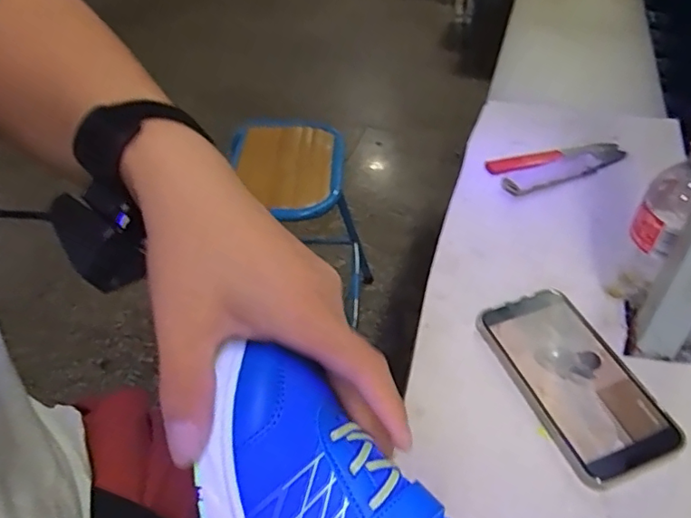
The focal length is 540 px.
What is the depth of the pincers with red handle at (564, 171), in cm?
60.2
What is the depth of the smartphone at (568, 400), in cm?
40.5
